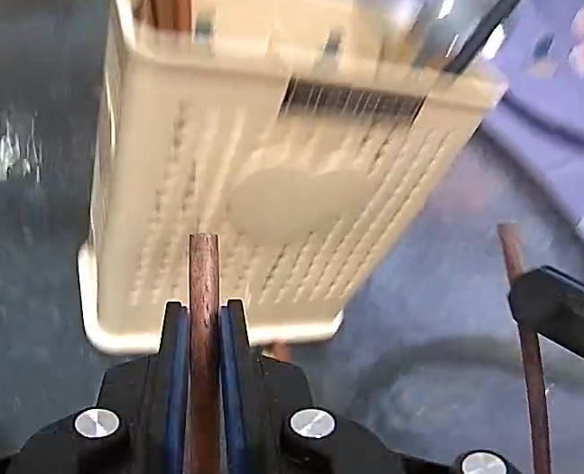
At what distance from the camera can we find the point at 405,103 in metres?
0.18

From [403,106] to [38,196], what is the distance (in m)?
0.21

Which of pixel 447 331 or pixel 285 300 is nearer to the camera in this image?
pixel 285 300

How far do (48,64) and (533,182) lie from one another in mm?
454

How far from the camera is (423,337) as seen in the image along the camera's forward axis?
1.043ft

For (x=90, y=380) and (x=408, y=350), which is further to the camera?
(x=408, y=350)

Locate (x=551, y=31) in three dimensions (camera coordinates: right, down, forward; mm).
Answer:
(429, -312, 779)

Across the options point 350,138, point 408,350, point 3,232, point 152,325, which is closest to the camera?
point 350,138

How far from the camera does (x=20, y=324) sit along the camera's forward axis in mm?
230

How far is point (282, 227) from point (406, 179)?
52 millimetres

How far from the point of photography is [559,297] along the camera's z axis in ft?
0.51

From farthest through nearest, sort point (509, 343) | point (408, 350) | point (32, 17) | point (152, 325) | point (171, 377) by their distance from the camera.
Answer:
point (32, 17) → point (509, 343) → point (408, 350) → point (152, 325) → point (171, 377)

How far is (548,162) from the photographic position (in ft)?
2.32

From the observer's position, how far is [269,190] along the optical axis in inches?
7.52

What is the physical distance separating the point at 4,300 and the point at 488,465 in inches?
9.07

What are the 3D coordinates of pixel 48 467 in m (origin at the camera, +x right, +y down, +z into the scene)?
(-0.033, 0.034, 0.068)

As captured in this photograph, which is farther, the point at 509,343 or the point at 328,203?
the point at 509,343

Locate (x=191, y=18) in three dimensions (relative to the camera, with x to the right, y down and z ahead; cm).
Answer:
(-3.5, -7.8, 18.6)

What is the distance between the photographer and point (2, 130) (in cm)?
31.3

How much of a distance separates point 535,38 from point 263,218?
778 millimetres

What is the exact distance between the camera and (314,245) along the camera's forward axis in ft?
0.74

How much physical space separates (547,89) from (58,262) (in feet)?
2.35

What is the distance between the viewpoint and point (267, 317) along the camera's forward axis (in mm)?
262
